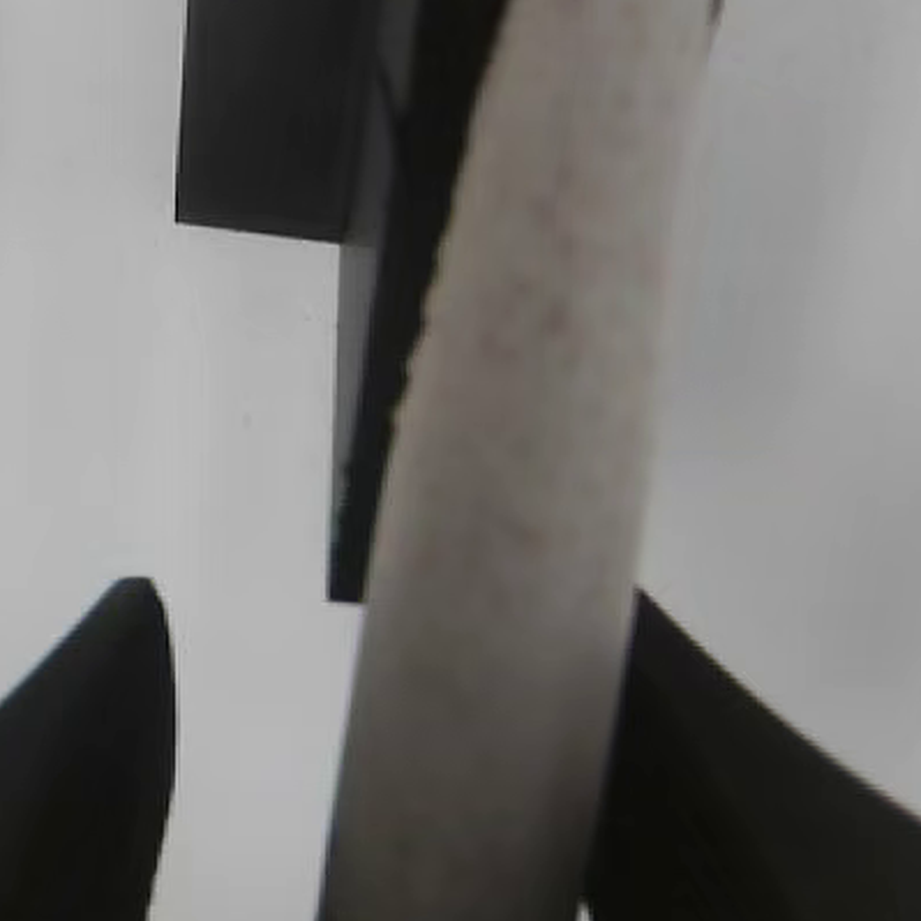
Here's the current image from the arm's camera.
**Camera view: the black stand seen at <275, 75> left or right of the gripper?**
Left.

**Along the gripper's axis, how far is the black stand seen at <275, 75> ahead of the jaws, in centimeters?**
9.6cm.

